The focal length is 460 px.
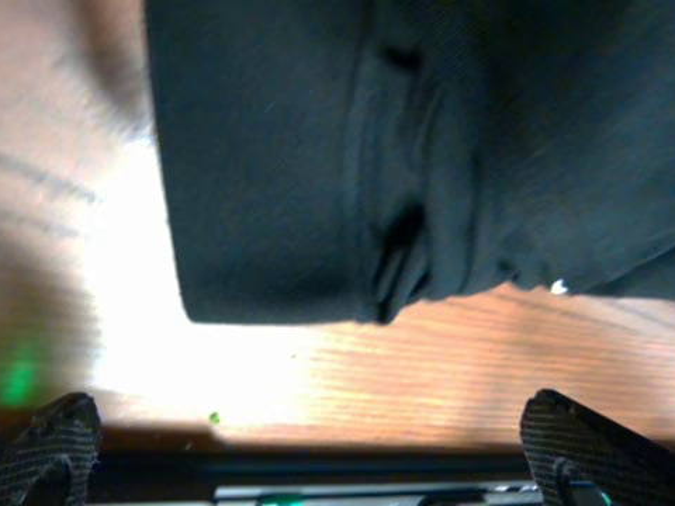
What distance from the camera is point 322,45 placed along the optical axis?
132 mm

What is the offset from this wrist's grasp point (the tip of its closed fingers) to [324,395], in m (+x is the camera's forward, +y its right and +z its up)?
(0.130, -0.001, -0.036)

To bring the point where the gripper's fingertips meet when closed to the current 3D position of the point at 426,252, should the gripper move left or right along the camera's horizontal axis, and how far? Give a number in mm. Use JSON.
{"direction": "right", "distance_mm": 38}

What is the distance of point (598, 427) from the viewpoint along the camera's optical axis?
7.6 cm

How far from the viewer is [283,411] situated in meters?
0.224

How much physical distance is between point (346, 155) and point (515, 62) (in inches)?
2.28

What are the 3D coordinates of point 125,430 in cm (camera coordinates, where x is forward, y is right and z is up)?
(20.5, -9.8, -8.2)

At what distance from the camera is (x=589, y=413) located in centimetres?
8.0

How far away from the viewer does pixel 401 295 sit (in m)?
0.167

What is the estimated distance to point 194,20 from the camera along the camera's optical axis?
0.119 m

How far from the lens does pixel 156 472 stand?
21.0 centimetres

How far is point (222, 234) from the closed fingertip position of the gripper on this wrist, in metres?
0.077

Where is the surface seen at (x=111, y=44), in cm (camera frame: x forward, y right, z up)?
(11.9, -6.1, 5.6)

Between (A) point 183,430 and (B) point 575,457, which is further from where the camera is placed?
(A) point 183,430

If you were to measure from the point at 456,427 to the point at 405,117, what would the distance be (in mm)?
197

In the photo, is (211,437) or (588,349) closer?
(211,437)

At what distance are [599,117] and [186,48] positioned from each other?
123 millimetres

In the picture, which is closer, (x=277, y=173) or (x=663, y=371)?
(x=277, y=173)

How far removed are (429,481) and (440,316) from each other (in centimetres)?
11.6

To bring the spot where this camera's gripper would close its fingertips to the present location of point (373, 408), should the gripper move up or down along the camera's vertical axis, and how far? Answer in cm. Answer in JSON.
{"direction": "down", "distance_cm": 4.8}

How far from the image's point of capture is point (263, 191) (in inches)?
5.87

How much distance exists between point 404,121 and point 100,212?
103 mm

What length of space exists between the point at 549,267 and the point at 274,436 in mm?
154

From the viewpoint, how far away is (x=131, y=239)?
152 mm

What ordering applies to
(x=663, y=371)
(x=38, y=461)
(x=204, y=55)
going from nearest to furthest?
(x=38, y=461) < (x=204, y=55) < (x=663, y=371)

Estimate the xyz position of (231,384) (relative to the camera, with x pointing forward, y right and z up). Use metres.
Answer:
(0.204, -0.048, -0.060)

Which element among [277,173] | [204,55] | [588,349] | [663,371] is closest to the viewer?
[204,55]
